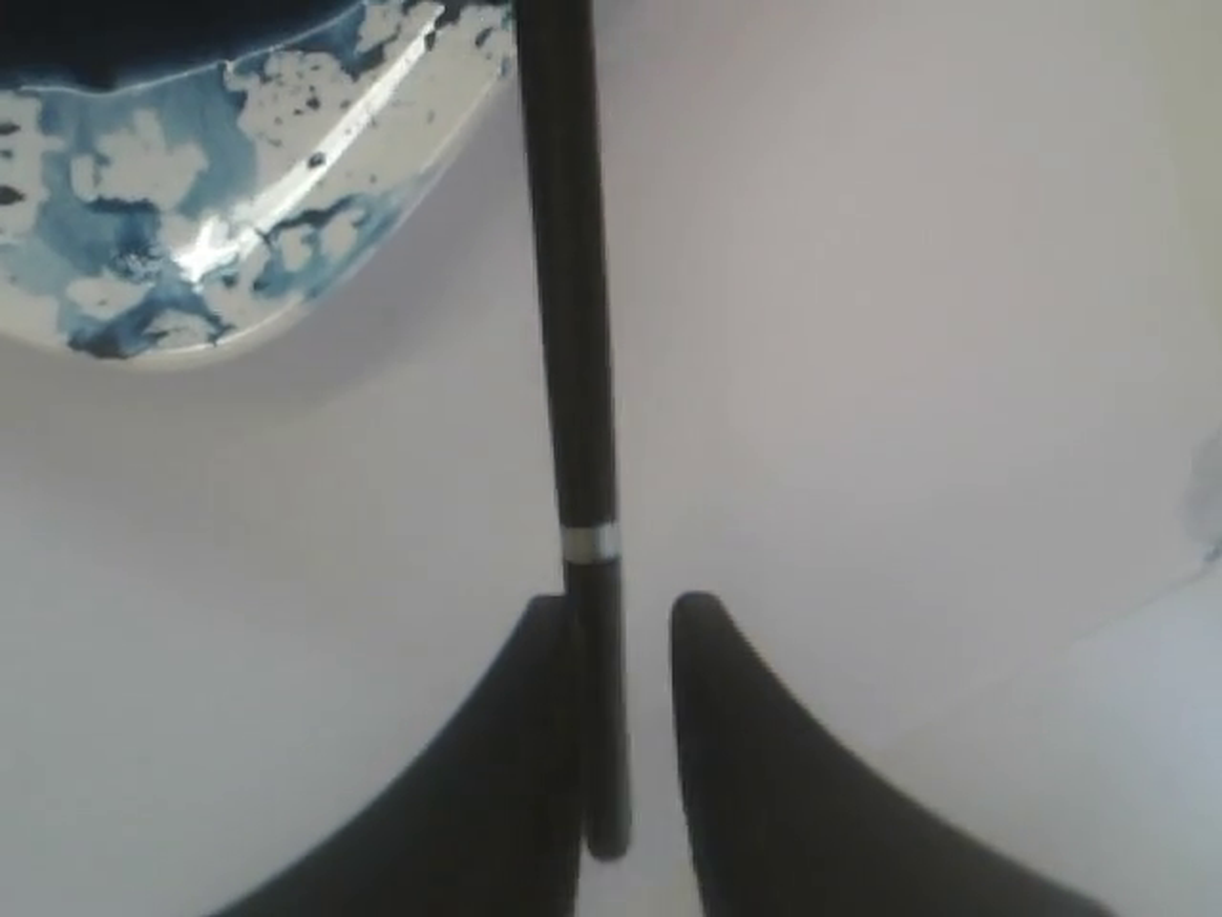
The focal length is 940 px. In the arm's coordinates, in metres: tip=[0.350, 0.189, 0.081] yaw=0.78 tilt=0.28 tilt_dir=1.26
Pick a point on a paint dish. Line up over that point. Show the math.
Paint dish: at (205, 167)
Where the gripper would land: (520, 503)
Offset right in the picture ≈ -0.053 m
Offset up in the picture ≈ 0.063 m
Picture right, in the arm's axes = (cos(yaw), sin(yaw)) = (cos(0.78), sin(0.78)) = (0.711, 0.703)
Picture up, in the arm's axes = (-sin(yaw), cos(yaw)) = (-0.703, 0.711)
Move = offset right × picture right + offset up × picture up = -0.053 × (0.711, 0.703) + 0.063 × (-0.703, 0.711) = (-0.082, 0.008) m
Goal = tip + move = (0.350, 0.189) + (-0.082, 0.008) = (0.268, 0.197) m
Distance to move = √((-0.082)² + 0.008²) = 0.082 m
Already lined up (within 0.02 m)? 0.082 ≥ 0.02, so no
